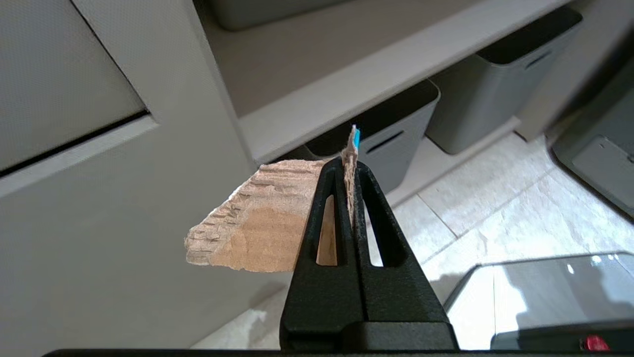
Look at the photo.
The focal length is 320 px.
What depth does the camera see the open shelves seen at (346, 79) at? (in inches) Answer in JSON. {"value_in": 17.2}
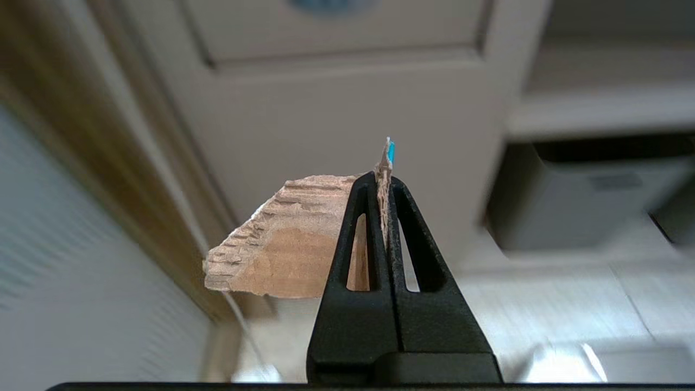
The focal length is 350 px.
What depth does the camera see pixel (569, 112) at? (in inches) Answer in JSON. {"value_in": 19.7}
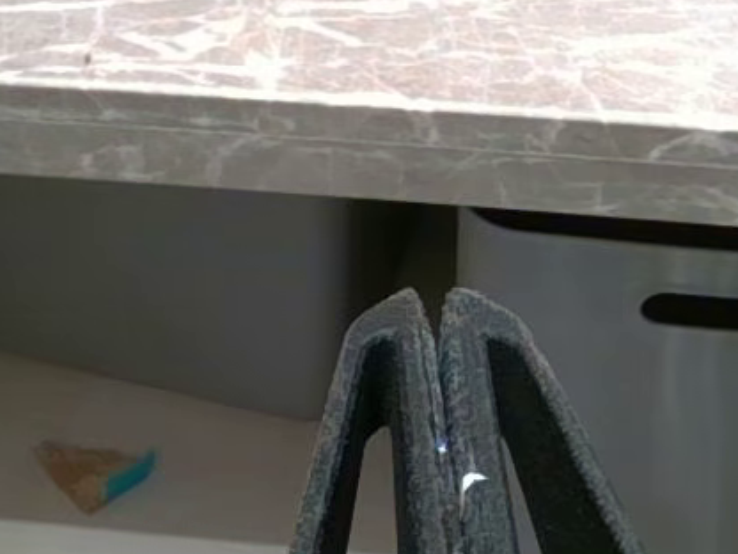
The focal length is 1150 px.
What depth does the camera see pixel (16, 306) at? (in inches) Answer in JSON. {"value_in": 31.1}
